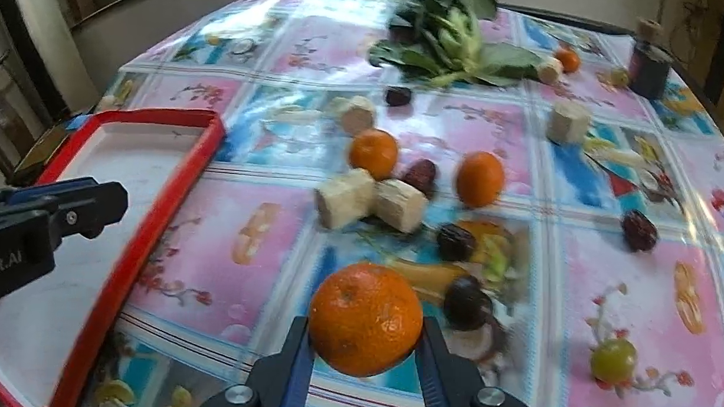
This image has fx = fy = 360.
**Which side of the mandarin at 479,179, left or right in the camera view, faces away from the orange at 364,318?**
Right.

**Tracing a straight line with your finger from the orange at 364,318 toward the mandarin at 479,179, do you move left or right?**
Right.

